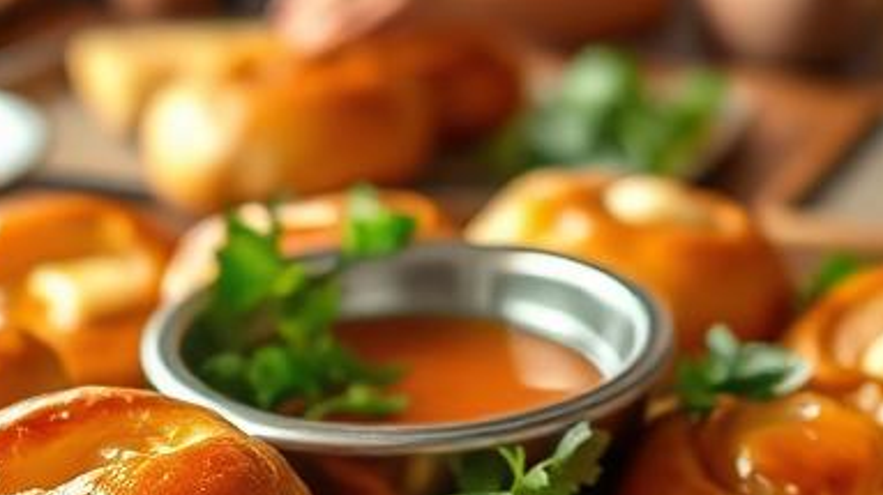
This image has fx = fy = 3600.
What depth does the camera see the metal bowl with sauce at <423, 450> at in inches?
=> 28.5
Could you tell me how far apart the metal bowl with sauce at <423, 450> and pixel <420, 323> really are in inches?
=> 4.1
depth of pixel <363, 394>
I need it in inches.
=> 30.3
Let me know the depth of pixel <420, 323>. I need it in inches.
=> 32.5
